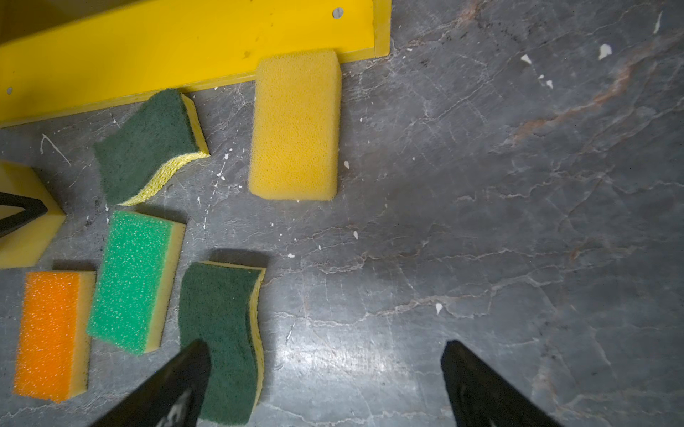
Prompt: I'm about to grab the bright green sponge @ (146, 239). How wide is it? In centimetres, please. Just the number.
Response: 7.1

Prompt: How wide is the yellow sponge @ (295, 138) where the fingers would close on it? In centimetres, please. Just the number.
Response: 7.1

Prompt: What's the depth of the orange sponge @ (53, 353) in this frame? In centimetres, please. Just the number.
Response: 23.8

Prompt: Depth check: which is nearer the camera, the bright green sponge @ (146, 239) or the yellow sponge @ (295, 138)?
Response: yellow sponge

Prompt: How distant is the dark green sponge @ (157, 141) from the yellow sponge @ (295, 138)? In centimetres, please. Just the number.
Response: 14.0

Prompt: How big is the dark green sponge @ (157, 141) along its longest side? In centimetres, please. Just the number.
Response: 11.7

